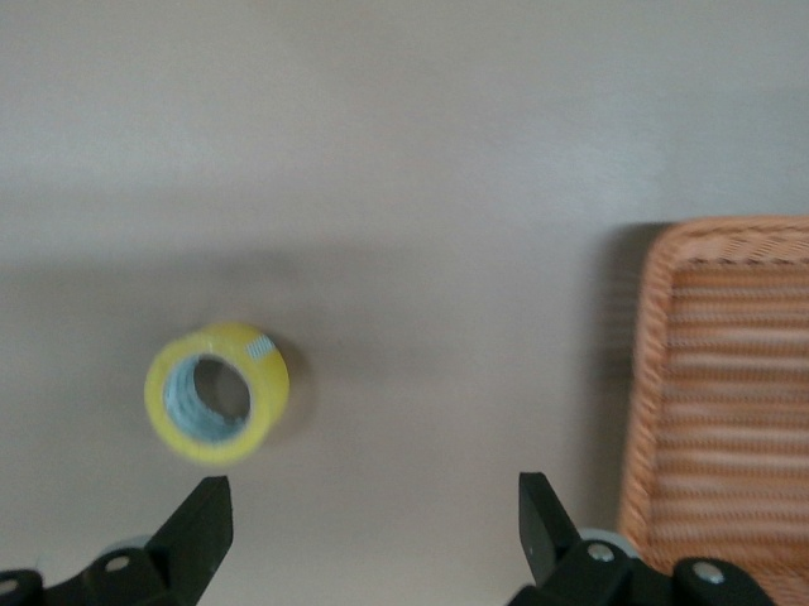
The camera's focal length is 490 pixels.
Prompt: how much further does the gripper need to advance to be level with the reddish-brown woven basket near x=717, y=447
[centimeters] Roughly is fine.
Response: Roughly 23 cm.

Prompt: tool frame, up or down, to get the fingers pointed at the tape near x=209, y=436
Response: For pointing at the tape near x=209, y=436, the required vertical shift in the tool frame is down.

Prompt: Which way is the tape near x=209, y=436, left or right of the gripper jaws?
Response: Left, as far as I can tell.

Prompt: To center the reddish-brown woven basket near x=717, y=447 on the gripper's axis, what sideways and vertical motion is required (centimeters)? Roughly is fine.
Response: Go 27 cm to the right and 9 cm down.

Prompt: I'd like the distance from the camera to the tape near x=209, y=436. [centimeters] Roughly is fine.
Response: Looks like 40 cm.

